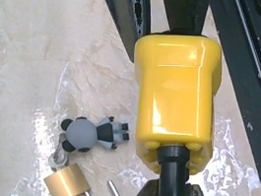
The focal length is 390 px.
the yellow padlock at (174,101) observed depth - 11.5cm
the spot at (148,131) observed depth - 11.3cm
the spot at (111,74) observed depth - 38.2cm
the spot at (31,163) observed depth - 34.1cm
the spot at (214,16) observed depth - 42.0cm
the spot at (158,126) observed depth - 11.2cm
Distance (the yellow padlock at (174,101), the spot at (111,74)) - 27.0cm
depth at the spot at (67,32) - 40.2cm
